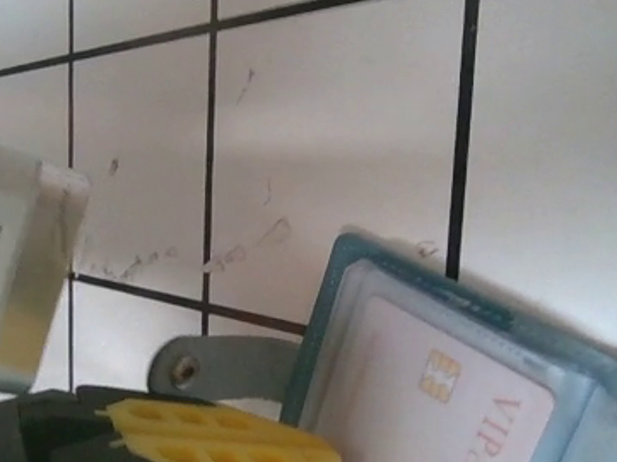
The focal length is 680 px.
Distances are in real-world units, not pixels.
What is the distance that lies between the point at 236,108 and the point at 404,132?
0.228ft

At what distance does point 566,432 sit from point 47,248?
0.116 meters

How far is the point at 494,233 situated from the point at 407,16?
0.064 meters

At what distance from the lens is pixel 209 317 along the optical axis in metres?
0.247

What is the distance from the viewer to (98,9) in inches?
11.46

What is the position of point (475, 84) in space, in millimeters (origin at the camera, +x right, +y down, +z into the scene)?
(42, -36, 176)

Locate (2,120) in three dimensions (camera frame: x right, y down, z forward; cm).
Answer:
(-16.5, -5.9, 35.7)

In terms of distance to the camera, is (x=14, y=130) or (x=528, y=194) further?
(x=14, y=130)

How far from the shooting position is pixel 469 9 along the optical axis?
0.177 metres

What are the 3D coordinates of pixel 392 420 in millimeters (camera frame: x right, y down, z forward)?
(23, 52, 183)

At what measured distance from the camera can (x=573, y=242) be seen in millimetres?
160

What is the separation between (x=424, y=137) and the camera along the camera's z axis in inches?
7.31

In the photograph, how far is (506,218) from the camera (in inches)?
6.72

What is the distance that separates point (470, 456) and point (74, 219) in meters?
0.111

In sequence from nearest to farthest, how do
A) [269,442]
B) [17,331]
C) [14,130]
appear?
[17,331] → [269,442] → [14,130]

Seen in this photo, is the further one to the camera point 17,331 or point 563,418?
point 563,418

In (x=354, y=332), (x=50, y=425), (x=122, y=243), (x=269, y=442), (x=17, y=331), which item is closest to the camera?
(x=17, y=331)

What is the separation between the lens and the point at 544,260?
6.47 inches

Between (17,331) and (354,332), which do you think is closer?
(17,331)

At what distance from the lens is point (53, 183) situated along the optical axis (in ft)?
0.367

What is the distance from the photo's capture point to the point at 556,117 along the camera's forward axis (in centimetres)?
16.3

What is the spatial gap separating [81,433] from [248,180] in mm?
108
